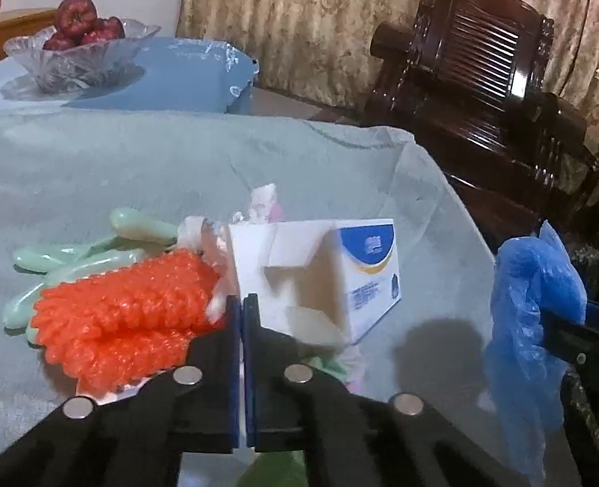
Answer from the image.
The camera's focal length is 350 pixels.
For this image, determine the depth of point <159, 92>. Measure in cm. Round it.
47 cm
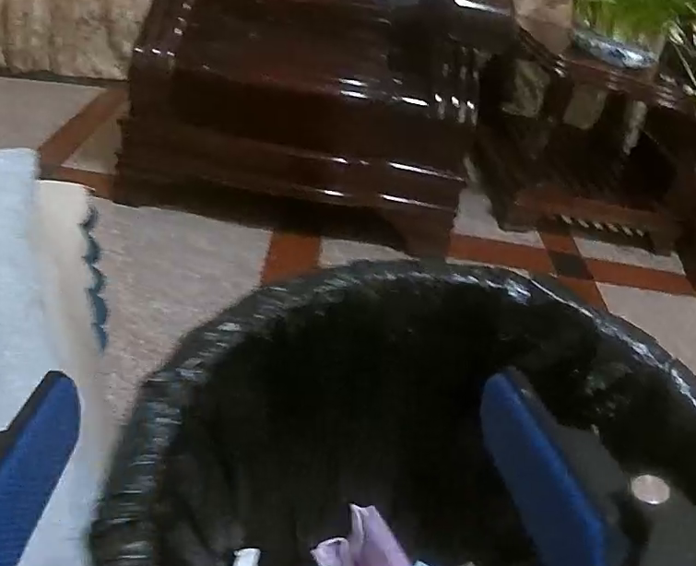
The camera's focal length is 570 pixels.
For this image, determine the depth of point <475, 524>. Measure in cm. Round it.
42 cm
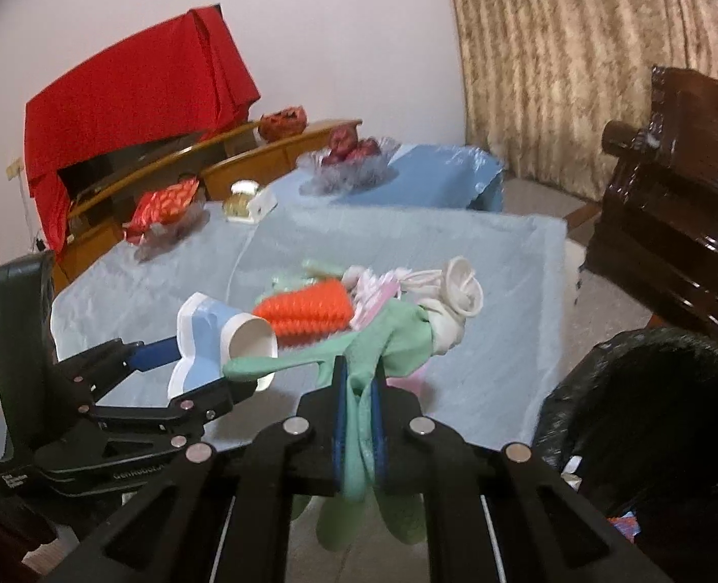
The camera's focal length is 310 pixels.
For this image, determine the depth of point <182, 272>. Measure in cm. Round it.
55 cm
